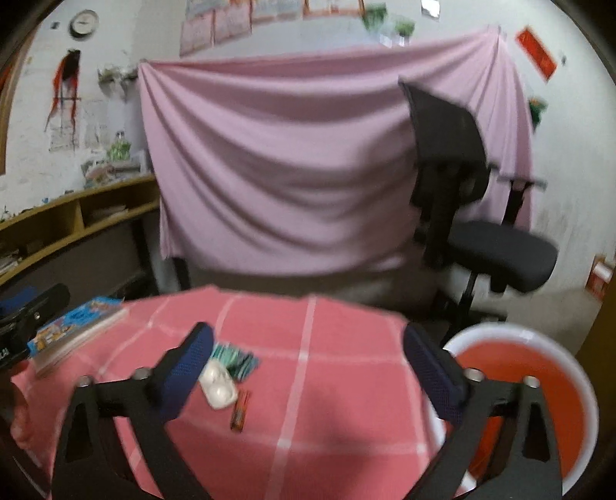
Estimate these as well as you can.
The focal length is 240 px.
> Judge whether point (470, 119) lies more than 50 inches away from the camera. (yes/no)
no
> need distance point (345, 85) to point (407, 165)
roughly 15.4 inches
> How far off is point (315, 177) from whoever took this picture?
roughly 33.6 inches
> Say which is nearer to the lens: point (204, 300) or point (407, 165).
point (204, 300)
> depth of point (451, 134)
roughly 23.7 inches
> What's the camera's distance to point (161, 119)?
roughly 31.3 inches
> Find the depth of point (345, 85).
roughly 28.3 inches
